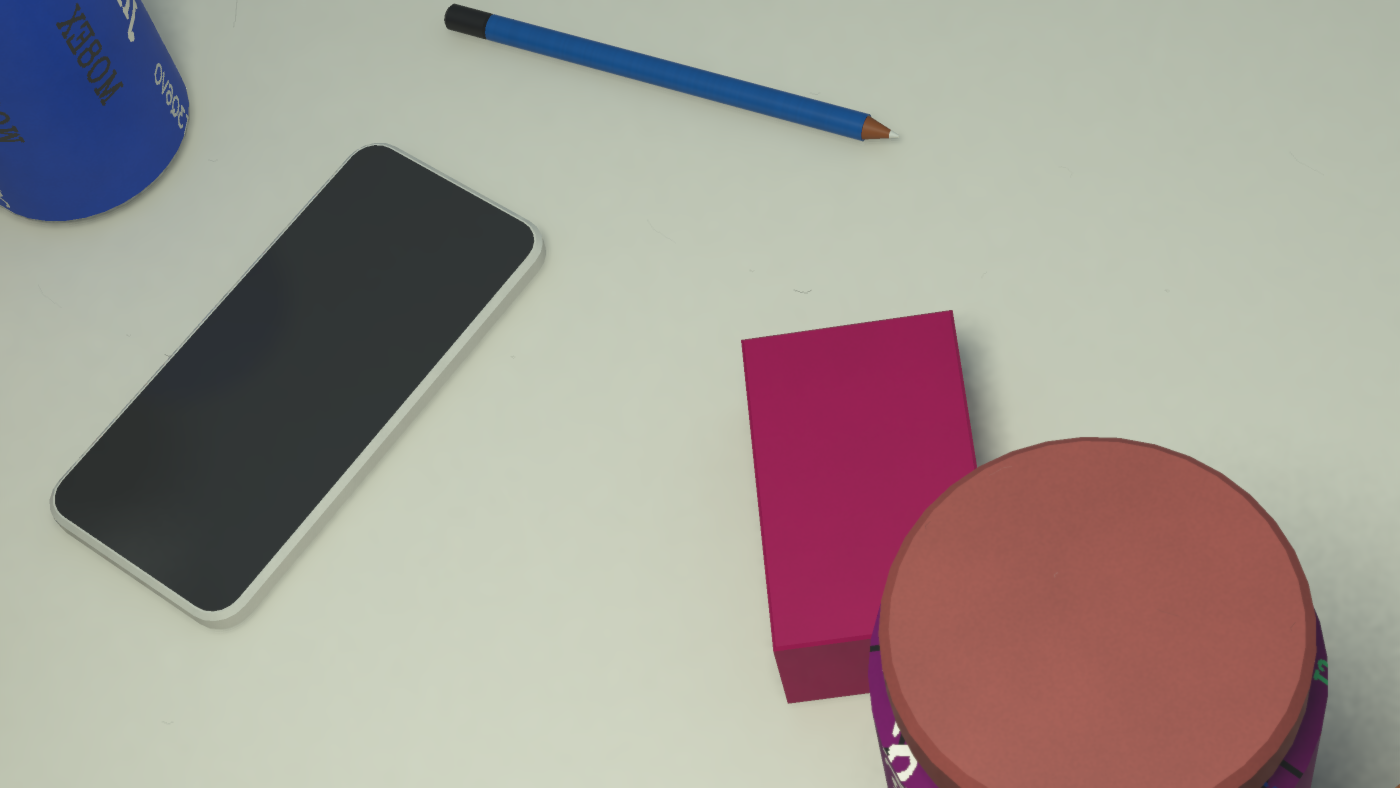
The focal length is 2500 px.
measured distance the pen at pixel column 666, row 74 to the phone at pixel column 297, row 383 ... 5.4 in
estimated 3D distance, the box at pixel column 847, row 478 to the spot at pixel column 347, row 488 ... 5.5 in
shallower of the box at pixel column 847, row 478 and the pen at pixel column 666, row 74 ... the box
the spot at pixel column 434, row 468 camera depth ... 26.2 in
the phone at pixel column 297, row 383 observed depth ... 26.6 in
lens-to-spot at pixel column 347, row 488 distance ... 26.0 in
